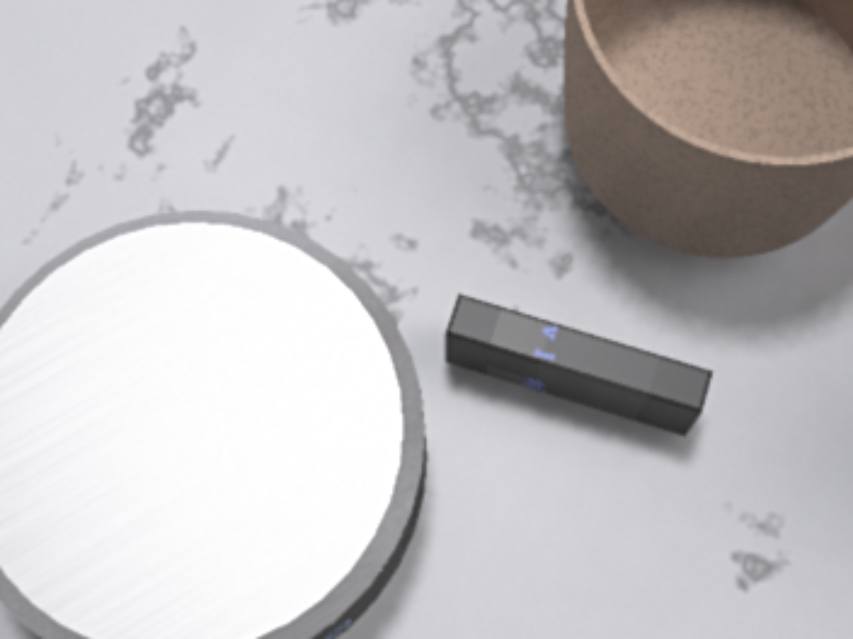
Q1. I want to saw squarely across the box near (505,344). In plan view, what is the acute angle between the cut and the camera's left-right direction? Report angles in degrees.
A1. 69 deg

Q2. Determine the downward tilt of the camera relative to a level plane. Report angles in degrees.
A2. 75 deg

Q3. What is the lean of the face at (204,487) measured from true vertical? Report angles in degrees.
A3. 90 deg

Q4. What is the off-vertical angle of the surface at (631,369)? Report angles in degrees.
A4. 90 deg

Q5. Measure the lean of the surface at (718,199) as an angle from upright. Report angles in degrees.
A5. 2 deg

